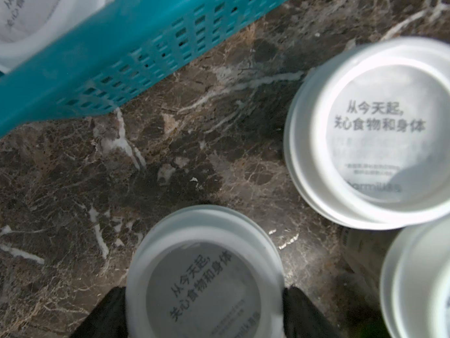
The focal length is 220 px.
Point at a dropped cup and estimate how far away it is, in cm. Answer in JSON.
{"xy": [394, 125], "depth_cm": 9.1}
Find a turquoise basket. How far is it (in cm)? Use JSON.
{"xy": [164, 22], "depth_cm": 6.3}
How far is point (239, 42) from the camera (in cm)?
16.2
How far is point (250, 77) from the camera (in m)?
0.161
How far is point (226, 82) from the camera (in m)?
0.163
